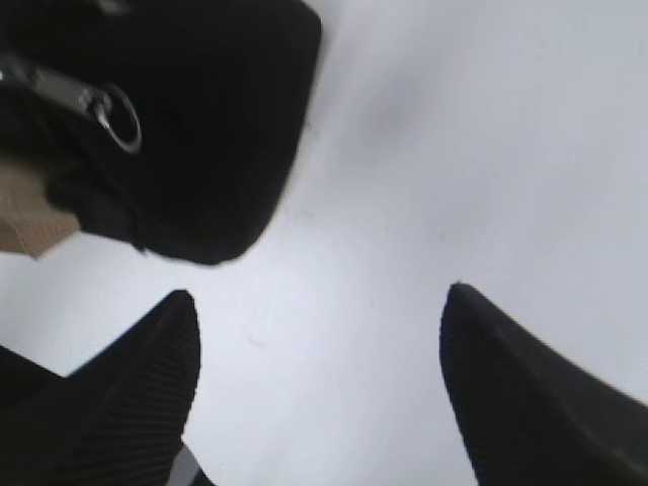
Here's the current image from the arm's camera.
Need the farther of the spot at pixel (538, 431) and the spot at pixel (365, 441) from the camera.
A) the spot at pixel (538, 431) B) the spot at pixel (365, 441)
B
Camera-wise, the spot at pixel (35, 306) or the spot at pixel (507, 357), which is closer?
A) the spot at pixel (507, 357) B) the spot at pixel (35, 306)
A
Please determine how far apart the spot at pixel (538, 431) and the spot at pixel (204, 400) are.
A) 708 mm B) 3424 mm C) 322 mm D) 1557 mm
C
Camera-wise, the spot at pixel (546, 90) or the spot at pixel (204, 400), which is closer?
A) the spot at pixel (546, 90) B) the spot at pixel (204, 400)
A
